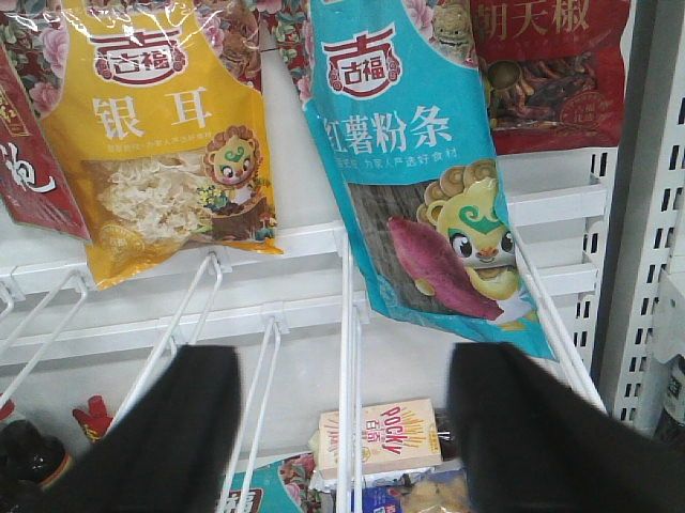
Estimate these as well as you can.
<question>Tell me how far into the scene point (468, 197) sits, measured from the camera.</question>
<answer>40.6 centimetres.</answer>
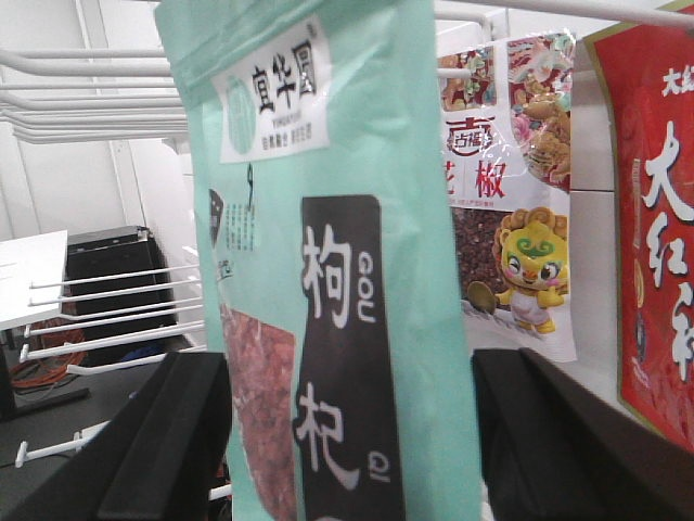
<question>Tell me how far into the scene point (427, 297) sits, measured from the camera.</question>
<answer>9.9 centimetres.</answer>
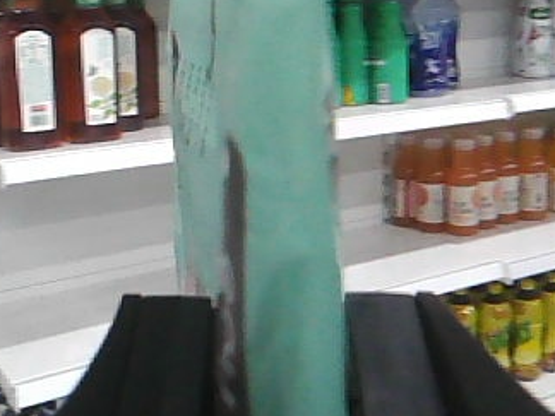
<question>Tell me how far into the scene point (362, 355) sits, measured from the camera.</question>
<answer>10.0 centimetres.</answer>
